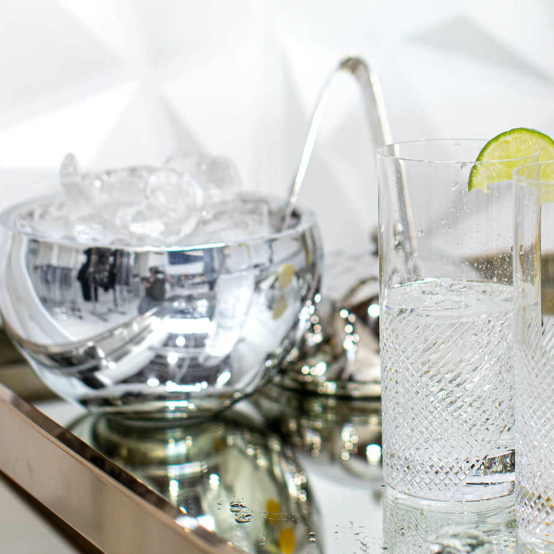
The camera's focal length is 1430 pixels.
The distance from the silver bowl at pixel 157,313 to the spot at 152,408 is 5.9cm.
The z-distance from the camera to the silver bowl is 69.0cm.
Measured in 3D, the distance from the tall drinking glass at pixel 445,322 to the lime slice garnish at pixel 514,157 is 7.7cm.
